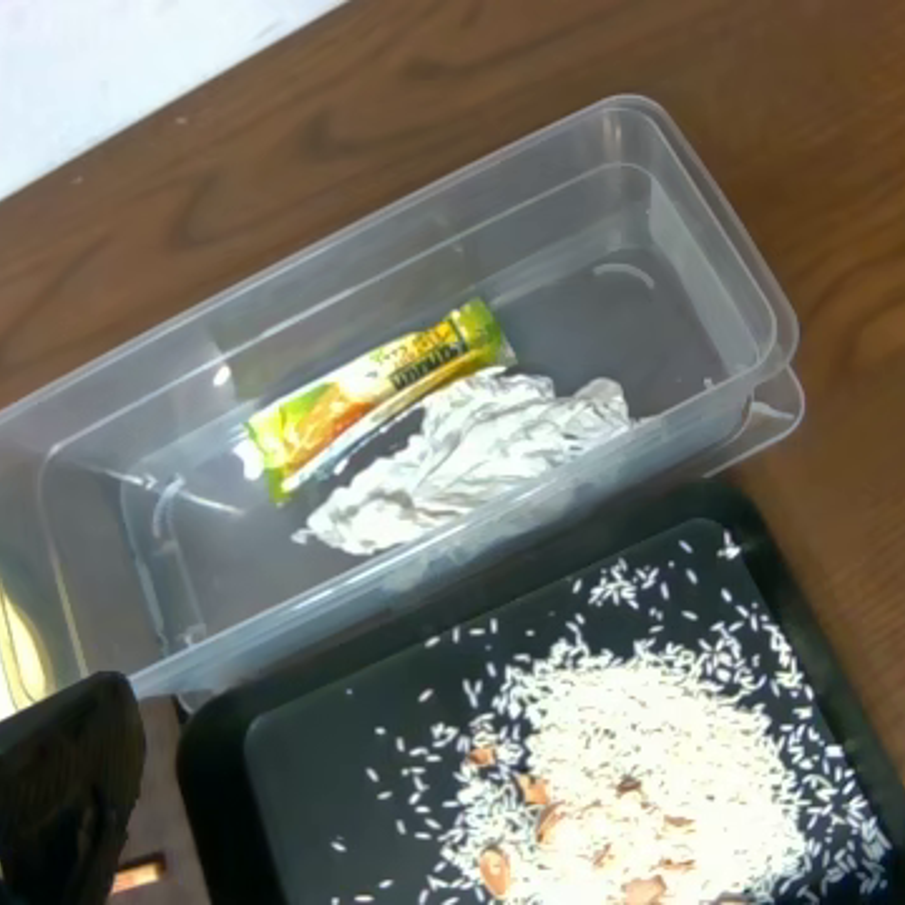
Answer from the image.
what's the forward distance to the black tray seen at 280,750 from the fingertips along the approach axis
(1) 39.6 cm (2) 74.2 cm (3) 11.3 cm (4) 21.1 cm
4
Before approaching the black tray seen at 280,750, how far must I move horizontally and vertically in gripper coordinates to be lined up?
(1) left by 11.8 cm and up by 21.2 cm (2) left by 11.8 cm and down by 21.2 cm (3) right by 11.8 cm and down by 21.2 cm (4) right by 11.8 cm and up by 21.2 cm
2
